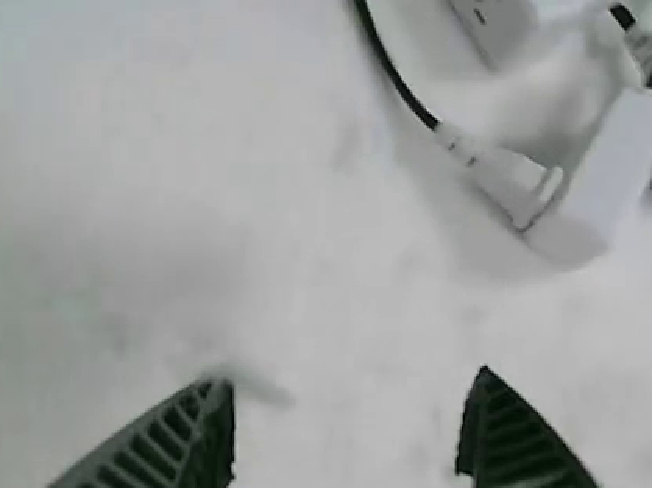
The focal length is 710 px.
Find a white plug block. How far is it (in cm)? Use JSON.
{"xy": [610, 172], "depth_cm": 17.7}
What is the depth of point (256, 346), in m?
0.18
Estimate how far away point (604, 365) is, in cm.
19.7
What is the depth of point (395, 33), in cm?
21.0
